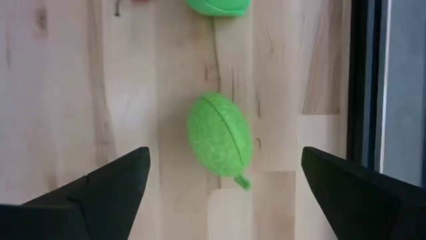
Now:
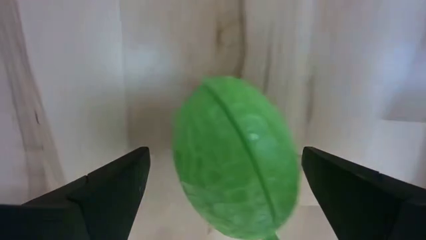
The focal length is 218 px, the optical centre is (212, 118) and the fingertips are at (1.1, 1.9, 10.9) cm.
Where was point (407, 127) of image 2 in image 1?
[315, 118]
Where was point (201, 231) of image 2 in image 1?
[201, 194]
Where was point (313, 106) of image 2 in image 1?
[261, 109]
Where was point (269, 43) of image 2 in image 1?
[232, 76]
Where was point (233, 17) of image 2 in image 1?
[212, 64]
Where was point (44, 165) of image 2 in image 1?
[107, 155]
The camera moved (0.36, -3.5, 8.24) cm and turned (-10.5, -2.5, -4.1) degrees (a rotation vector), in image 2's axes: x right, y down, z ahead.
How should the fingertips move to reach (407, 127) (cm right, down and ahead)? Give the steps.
In image 1: (315, 118)
Lens distortion: small
Without the rotation = (315, 118) rotated by (10.5, 2.5, 4.1) degrees = (330, 85)
Shift in x = 330 - 407 = -77 px
Pixels from centre = 330 - 212 = 118 px
Depth = (focal length * move right - pixels from centre * move ahead) / shift = (218 * 0.36 - 118 * 8.24) / (-77) = (78.48 - 972.32) / (-77) = -893.84 / (-77) = 11.6 cm
Right of the camera = (x - centre x) * depth / focal length = (407 - 212) * 11.6 / 218 = 10.4 cm
Down from the camera = (y - centre y) * depth / focal length = (127 - 118) * 11.6 / 218 = 0.5 cm
From the fingertips = (right, down, depth) - fingertips = (10.4, 0.5, 11.6) - (1.1, 1.9, 10.9) = (9.3, -1.4, 0.7) cm
If I closed now, would that point be between the fingertips? no
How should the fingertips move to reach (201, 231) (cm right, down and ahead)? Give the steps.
In image 1: (201, 194)
Lens distortion: small
Without the rotation = (201, 194) rotated by (10.5, 2.5, 4.1) degrees = (207, 151)
Shift in y = 151 - 231 = -80 px
Pixels from centre = 151 - 118 = 33 px
Depth = (focal length * move down - pixels from centre * move ahead) / shift = (218 * (-3.5) - 33 * 8.24) / (-80) = (-763 - 271.92) / (-80) = -1034.92 / (-80) = 12.9 cm
Right of the camera = (x - centre x) * depth / focal length = (201 - 212) * 12.9 / 218 = -0.7 cm
Down from the camera = (y - centre y) * depth / focal length = (231 - 118) * 12.9 / 218 = 6.7 cm
From the fingertips = (right, down, depth) - fingertips = (-0.7, 6.7, 12.9) - (1.1, 1.9, 10.9) = (-1.8, 4.8, 2.0) cm
If I closed now, would that point be between the fingertips? no
